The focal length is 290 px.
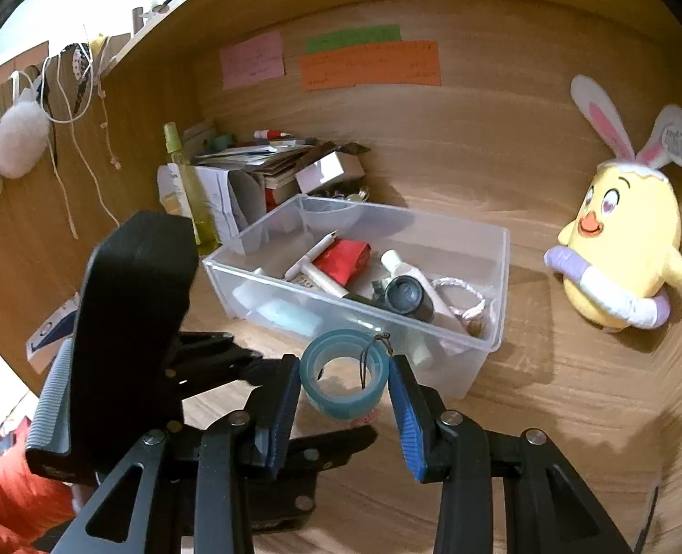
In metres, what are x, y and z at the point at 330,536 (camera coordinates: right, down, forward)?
(-0.007, 0.161, 0.125)

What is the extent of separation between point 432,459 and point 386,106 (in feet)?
1.309

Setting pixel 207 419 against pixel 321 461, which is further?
pixel 207 419

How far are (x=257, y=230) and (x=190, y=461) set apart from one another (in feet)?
0.886

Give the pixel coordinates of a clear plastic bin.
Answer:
(496,281)

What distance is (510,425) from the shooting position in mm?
169

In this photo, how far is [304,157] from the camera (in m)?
0.356

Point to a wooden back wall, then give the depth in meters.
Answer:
(487,136), 0.300 meters

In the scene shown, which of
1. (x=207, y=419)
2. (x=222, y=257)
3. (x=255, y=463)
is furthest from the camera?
(x=222, y=257)

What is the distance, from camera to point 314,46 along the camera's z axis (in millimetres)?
325

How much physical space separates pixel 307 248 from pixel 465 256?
7.95 inches

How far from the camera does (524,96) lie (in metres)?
0.242

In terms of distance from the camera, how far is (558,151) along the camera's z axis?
0.256 meters

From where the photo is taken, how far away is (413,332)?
17.3 cm

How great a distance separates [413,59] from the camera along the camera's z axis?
0.928ft

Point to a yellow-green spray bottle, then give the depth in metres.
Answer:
[188,188], 0.368 metres

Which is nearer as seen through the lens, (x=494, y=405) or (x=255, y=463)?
(x=255, y=463)

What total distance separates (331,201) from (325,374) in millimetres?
203

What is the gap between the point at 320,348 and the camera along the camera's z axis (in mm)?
127

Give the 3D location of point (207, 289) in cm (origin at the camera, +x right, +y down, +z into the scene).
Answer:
(-17.6, 1.4, 35.2)
